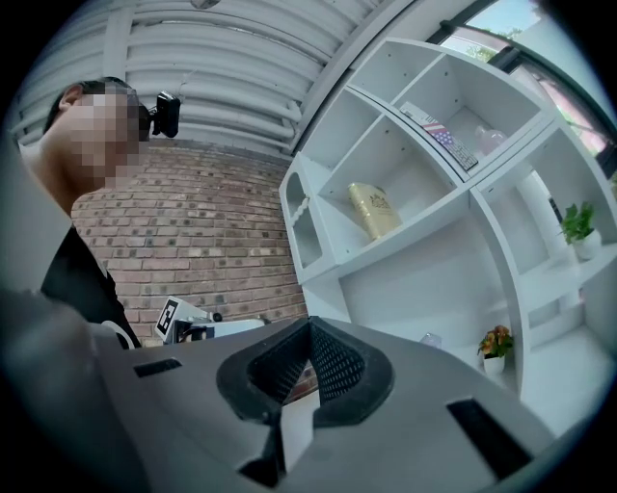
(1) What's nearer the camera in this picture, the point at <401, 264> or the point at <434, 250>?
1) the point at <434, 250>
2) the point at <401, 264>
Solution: 1
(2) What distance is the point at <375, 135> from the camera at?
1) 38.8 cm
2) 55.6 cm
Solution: 1
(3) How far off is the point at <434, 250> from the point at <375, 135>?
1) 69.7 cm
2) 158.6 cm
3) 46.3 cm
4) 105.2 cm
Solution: 3
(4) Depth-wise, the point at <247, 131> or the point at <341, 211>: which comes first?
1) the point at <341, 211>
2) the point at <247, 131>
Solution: 1
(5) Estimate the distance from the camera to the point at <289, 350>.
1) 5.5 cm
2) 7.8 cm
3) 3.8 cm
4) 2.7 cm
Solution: 2
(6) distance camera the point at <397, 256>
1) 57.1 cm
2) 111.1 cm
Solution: 1
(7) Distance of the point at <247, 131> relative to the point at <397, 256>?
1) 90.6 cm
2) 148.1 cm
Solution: 2
